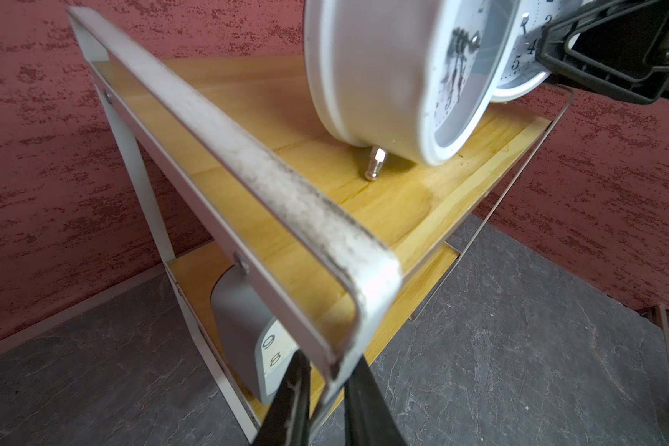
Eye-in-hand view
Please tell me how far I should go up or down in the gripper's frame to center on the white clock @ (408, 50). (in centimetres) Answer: The up/down move of the end effector in its own frame that lines it up with the white clock @ (408, 50) is 9.3 cm up.
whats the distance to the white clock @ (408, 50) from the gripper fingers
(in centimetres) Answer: The fingertips are 9.7 cm from the white clock @ (408, 50).
